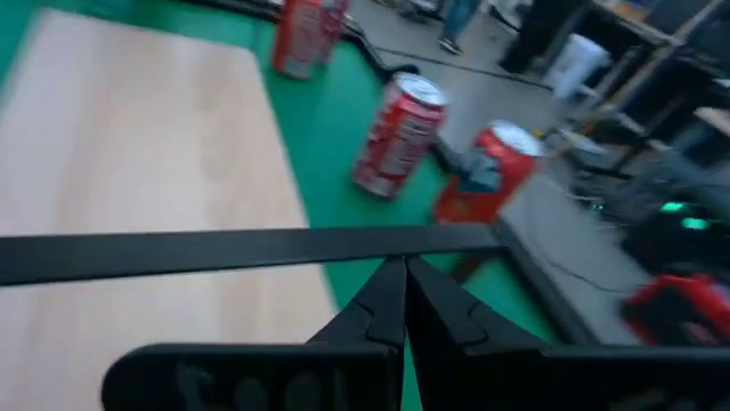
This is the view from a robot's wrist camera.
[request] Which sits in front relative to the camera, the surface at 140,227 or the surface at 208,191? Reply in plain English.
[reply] That's the surface at 140,227.
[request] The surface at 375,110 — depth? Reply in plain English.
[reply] Around 56.6 centimetres.
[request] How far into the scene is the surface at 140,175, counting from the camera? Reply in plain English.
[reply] Maybe 25.9 centimetres.
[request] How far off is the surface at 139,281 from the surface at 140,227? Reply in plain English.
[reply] About 3.9 centimetres.
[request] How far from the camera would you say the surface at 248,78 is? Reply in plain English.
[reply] Approximately 40.0 centimetres.
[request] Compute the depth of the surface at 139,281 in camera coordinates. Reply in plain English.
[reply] Estimated at 20.9 centimetres.
